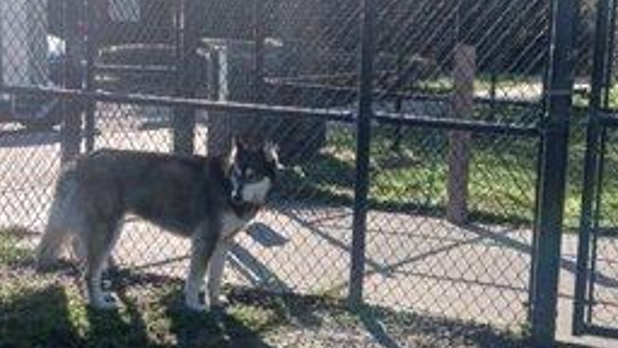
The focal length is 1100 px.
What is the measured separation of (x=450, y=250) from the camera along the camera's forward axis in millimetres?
7797

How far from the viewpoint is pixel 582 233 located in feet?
17.7

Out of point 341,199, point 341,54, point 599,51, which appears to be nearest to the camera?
point 599,51

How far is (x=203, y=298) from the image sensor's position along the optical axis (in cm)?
608

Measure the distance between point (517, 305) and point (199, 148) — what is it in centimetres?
583

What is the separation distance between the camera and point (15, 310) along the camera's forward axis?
234 inches

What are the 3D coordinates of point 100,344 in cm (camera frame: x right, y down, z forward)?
(-101, 83, 546)

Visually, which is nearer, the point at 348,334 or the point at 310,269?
the point at 348,334

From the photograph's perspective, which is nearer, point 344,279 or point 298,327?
point 298,327

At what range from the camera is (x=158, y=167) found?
616cm

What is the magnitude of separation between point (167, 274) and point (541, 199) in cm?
251

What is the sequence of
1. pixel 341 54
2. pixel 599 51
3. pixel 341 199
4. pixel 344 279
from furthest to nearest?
pixel 341 54, pixel 341 199, pixel 344 279, pixel 599 51

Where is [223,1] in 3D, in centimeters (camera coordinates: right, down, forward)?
(-81, -166, 1073)

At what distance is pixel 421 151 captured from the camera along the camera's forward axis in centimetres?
1298

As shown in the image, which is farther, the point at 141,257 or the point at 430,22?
the point at 430,22

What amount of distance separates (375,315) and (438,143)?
279 inches

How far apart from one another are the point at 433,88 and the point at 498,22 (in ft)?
5.27

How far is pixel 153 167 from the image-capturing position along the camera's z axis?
6166 millimetres

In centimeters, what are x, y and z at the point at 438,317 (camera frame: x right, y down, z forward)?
(70, 78, 593)

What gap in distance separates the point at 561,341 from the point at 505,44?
8.30 m

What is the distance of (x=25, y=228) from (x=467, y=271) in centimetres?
312

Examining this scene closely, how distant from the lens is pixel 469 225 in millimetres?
8787

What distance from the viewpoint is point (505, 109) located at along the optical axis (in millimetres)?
12045
